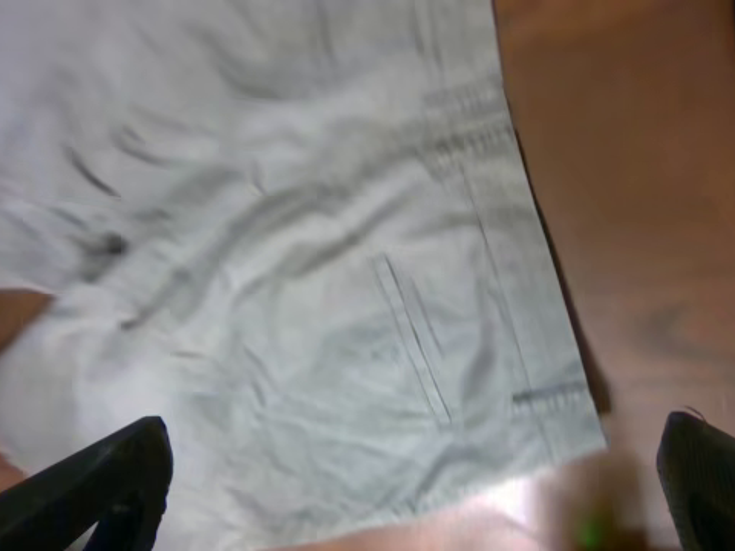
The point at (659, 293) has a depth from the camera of 30 cm.
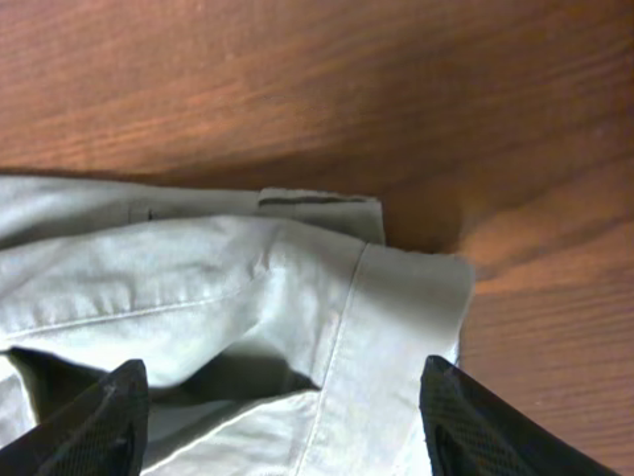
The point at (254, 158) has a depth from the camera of 21 cm.
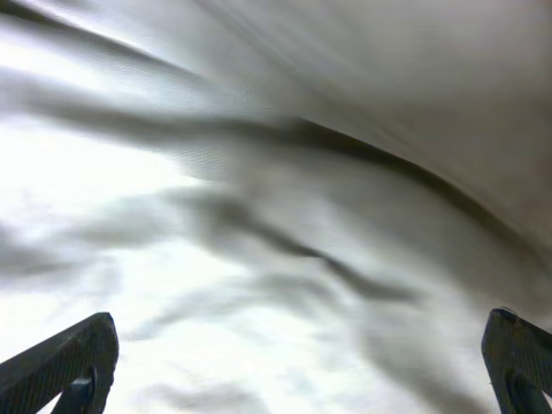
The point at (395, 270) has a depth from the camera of 13 cm.
